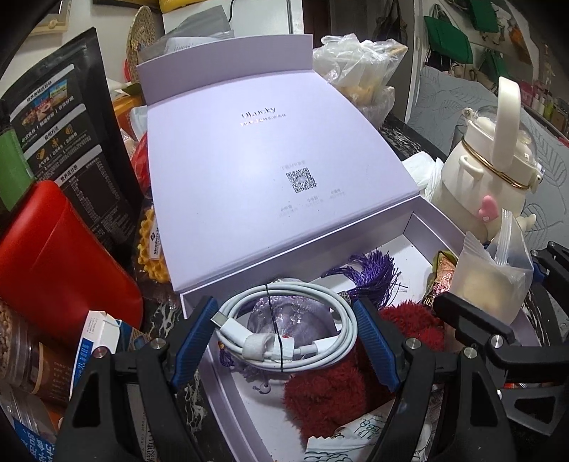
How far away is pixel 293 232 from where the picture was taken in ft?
0.482

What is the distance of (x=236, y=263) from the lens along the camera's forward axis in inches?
5.36

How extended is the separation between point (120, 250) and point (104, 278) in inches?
3.12

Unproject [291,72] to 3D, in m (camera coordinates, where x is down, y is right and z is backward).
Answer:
(-0.216, 0.010, -0.220)

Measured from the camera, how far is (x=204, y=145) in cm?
16.5

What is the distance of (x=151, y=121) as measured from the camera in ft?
0.564

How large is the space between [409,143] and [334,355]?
466mm

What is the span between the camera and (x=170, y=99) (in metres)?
0.186

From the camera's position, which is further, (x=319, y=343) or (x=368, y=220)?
(x=368, y=220)

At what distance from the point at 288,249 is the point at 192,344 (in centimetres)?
8.6

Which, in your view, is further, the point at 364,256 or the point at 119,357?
the point at 364,256

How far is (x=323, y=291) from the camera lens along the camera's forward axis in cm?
12.0

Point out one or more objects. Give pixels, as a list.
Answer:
- coiled white cable (288, 327)

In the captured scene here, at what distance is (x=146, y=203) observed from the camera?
0.201 m

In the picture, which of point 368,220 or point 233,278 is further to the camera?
point 368,220

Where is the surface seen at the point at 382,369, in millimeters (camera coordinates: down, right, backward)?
(51, 40, -70)

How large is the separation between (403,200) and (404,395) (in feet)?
0.541

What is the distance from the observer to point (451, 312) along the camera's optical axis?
3.40 inches
